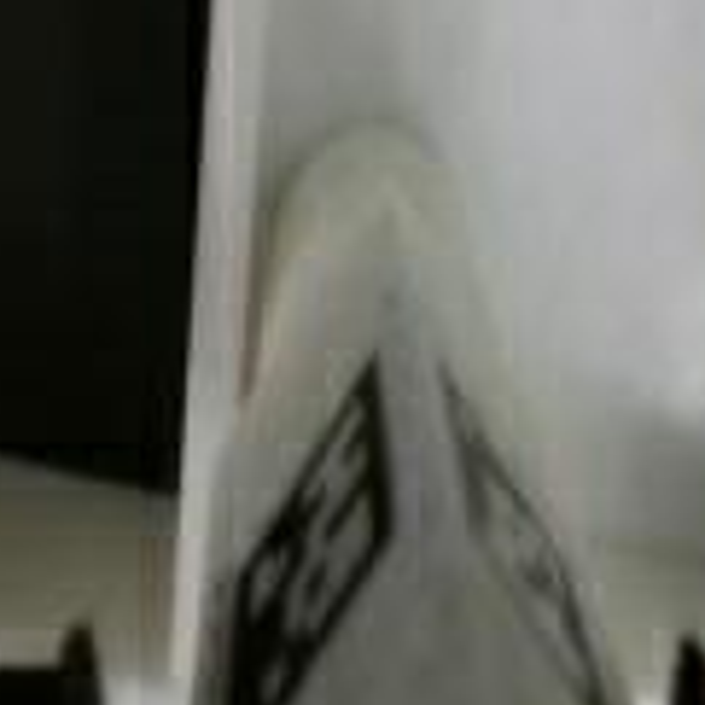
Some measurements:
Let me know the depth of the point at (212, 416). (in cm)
13 cm
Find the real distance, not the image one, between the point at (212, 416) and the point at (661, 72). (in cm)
7 cm
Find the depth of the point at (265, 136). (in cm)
14 cm
